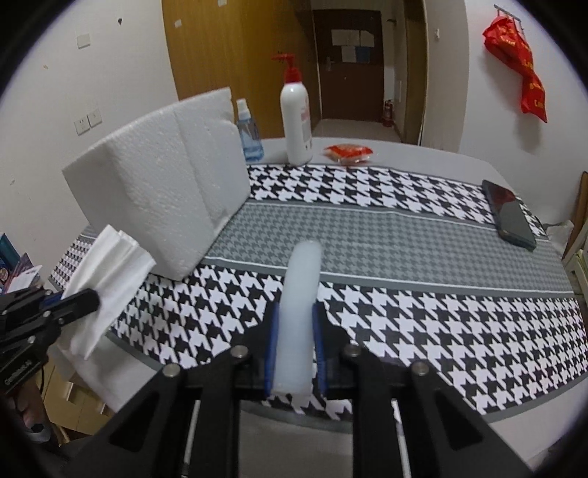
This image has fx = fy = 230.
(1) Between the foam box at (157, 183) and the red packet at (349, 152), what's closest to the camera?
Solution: The foam box.
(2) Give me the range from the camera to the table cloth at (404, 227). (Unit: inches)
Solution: 9.5in.
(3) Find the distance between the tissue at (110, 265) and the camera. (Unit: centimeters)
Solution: 12.2cm.
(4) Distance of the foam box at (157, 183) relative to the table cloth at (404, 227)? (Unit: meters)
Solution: 0.256m.
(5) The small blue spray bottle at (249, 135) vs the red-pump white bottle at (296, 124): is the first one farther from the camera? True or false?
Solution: True.
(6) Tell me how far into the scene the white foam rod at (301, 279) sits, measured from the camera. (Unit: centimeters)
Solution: 14.1cm.
